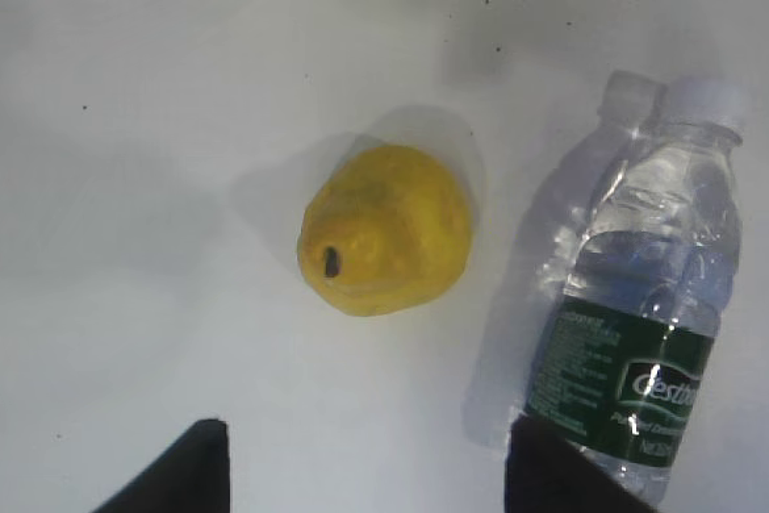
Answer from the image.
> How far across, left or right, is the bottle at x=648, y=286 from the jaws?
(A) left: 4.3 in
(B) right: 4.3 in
B
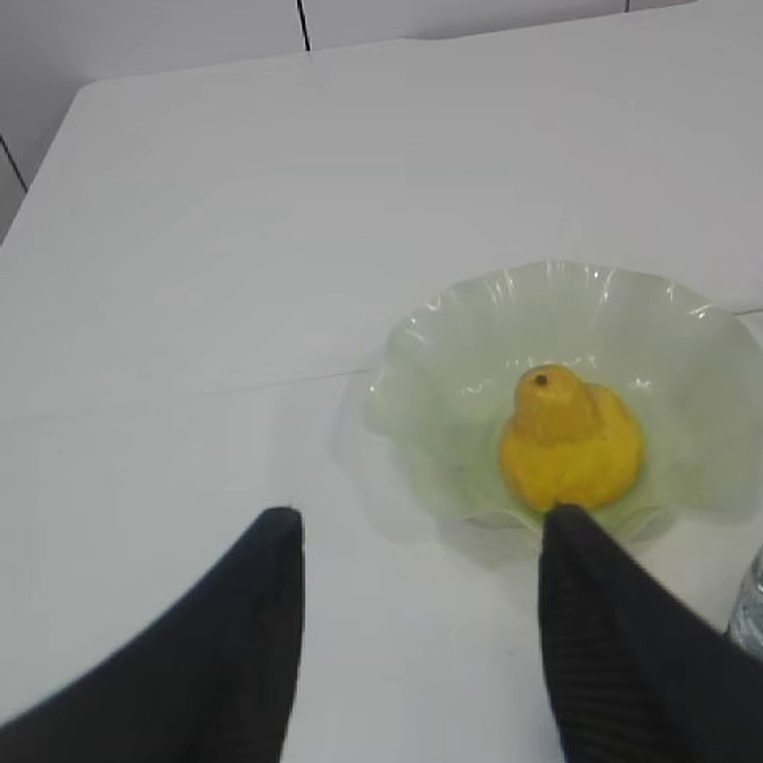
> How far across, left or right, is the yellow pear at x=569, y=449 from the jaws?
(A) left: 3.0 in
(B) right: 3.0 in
B
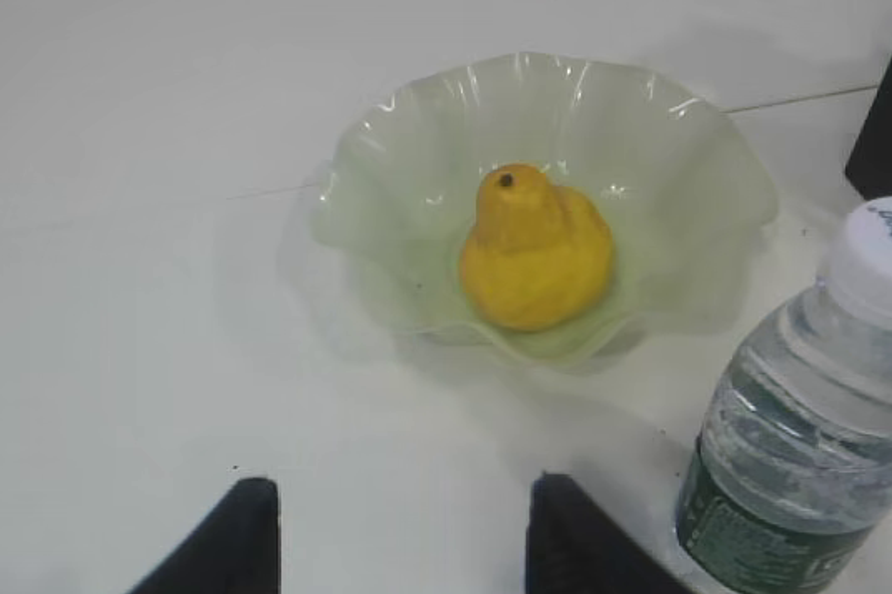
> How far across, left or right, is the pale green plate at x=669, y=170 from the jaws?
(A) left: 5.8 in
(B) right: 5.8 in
B
